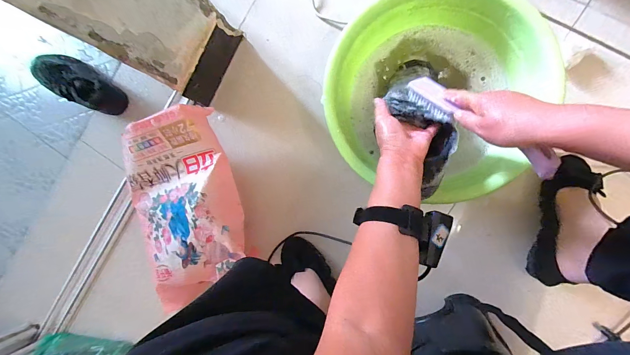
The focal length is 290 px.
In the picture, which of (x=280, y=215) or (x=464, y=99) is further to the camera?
(x=280, y=215)

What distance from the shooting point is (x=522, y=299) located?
22.15 inches

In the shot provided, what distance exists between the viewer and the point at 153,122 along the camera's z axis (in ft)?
1.694

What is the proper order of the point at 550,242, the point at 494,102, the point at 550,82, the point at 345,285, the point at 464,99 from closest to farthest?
the point at 345,285 < the point at 494,102 < the point at 464,99 < the point at 550,82 < the point at 550,242

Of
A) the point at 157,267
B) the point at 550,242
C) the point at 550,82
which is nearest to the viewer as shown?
the point at 550,82

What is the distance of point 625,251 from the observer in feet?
1.279

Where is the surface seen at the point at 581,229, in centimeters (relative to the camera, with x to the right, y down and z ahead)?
(43.6, 8.5, 47.5)

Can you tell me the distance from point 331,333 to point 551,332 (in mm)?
570

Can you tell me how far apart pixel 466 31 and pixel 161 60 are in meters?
0.538

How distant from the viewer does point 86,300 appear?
2.314 feet

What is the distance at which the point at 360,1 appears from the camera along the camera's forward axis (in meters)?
0.624

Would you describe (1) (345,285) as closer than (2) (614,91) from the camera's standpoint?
Yes

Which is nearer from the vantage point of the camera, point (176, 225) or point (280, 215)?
point (176, 225)

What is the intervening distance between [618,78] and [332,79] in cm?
55.1

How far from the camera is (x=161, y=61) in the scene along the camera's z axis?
1.663ft

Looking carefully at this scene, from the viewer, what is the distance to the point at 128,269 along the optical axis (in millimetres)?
763

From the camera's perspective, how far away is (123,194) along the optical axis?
0.702m

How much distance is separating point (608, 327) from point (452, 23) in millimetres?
620

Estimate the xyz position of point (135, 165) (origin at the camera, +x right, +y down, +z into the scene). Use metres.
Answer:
(-0.365, -0.025, 0.591)

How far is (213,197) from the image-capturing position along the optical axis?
1.767 ft

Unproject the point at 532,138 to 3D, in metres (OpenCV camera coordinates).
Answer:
(0.230, -0.041, 0.306)

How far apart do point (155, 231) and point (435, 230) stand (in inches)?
21.73

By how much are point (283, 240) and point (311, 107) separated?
293 millimetres
